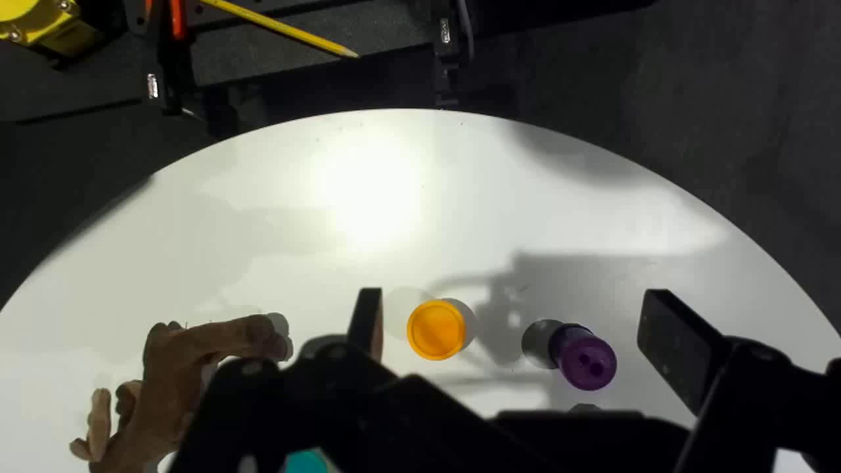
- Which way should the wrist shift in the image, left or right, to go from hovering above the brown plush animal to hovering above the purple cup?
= right
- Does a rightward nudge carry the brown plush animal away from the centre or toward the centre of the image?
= toward the centre
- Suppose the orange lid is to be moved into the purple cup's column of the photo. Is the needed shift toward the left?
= no
